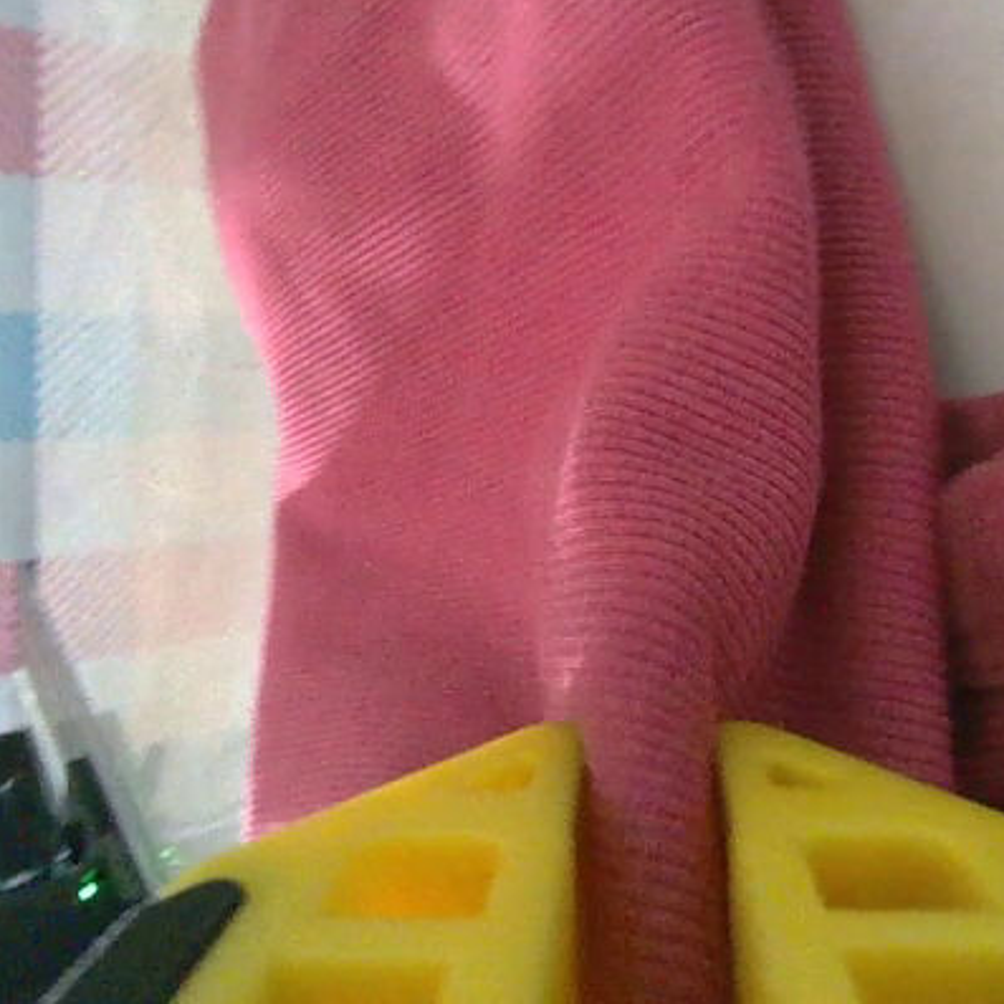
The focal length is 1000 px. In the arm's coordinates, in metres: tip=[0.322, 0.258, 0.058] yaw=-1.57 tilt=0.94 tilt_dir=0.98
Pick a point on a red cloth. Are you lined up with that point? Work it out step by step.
Red cloth: pixel (519, 246)
Going straight down, the gripper lands at: (798, 726)
Error right in the picture ≈ -0.053 m
Error up in the picture ≈ 0.059 m
Picture right, in the arm's axes = (cos(yaw), sin(yaw)) = (cos(-1.57), sin(-1.57)) = (0.001, -1.000)
Picture up, in the arm's axes = (-sin(yaw), cos(yaw)) = (1.000, 0.001)
Move = error right * picture right + error up * picture up = -0.053 * (0.001, -1.000) + 0.059 * (1.000, 0.001) = (0.059, 0.053) m
Goal = tip + move = (0.322, 0.258) + (0.059, 0.053) = (0.381, 0.311) m
Distance to move = sqrt(0.059^2 + 0.053^2) = 0.079 m
Lined up (within 0.02 m)? 0.079 >= 0.02, so no
